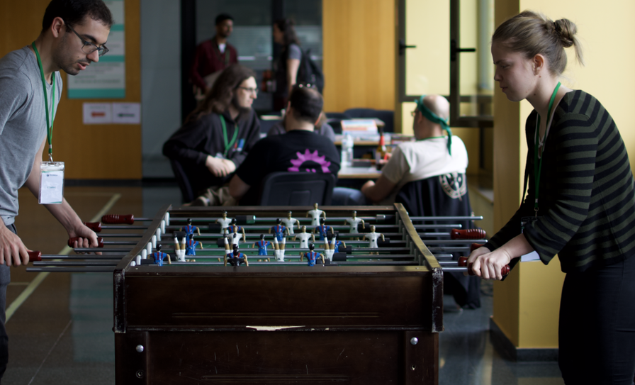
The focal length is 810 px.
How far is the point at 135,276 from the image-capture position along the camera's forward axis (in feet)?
6.45

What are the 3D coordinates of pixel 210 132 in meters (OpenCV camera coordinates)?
(-0.62, -0.35, 4.64)

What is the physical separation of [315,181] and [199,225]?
1.22m

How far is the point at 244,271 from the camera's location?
6.57ft

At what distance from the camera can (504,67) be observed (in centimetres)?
211

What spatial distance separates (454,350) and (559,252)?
6.06 feet

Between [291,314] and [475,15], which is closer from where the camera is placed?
[291,314]

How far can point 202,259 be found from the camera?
7.57 feet

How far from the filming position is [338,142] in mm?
5557

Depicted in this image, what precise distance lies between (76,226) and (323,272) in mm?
968

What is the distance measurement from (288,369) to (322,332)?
126mm

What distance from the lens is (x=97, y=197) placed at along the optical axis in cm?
836

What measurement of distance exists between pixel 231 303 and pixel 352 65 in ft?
24.5

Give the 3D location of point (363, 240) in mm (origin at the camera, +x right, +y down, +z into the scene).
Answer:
(150, 158, 2653)

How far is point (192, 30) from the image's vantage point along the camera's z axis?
913 cm

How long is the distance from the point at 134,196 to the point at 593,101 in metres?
6.92

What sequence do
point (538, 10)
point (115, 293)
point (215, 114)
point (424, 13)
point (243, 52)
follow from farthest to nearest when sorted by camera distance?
point (243, 52)
point (424, 13)
point (215, 114)
point (538, 10)
point (115, 293)

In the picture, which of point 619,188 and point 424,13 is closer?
point 619,188

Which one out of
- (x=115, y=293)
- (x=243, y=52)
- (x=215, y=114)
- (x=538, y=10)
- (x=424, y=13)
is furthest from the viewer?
(x=243, y=52)

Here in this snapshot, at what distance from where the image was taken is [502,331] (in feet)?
12.9

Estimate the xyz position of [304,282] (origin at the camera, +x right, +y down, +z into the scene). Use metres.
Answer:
(-0.03, 0.22, 1.98)

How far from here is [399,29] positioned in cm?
546

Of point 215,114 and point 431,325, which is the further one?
point 215,114
